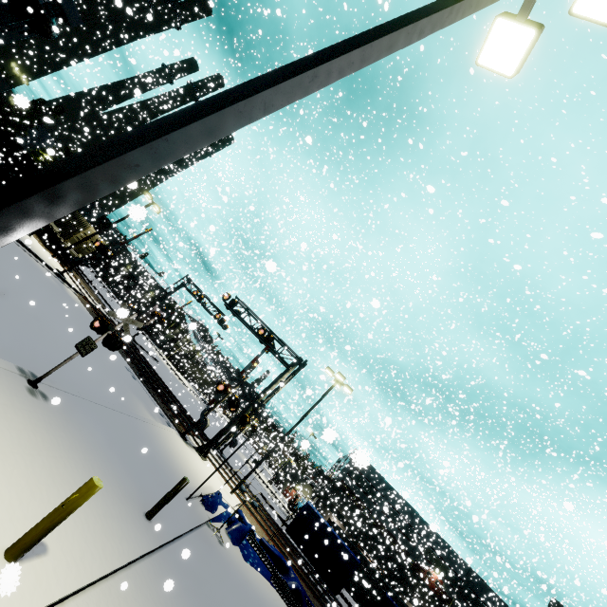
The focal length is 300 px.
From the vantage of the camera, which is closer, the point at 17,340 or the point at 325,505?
the point at 17,340

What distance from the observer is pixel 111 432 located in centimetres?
957

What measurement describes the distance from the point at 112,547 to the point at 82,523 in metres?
0.76

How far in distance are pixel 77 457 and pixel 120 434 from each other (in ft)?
11.4

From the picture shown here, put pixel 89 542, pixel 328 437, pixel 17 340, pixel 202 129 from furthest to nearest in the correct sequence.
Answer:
pixel 17 340 → pixel 89 542 → pixel 328 437 → pixel 202 129

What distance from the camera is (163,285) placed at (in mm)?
68438

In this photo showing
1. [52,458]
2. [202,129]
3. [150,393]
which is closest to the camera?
[202,129]

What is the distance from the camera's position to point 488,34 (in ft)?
16.0

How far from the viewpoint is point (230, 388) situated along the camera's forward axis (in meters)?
19.4

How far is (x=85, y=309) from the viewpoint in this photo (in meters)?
23.4

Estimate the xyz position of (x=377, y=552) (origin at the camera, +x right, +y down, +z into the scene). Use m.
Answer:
(12.23, 40.89, 49.84)

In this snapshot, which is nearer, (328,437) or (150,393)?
(328,437)

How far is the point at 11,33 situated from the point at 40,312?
45.7 metres

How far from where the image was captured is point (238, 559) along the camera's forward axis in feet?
38.0

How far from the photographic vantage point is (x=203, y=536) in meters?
10.3

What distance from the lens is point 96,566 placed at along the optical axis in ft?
16.3

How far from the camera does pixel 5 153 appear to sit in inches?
1339

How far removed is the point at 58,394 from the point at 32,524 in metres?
4.77

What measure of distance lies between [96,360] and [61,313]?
3.54m

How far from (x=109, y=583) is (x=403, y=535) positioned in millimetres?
60710

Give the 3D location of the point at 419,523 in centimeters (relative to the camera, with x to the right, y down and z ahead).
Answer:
(1992, 3764, 5203)

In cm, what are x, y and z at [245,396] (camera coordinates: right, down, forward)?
(-370, 592, 1923)

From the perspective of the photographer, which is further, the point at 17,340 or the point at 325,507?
the point at 325,507
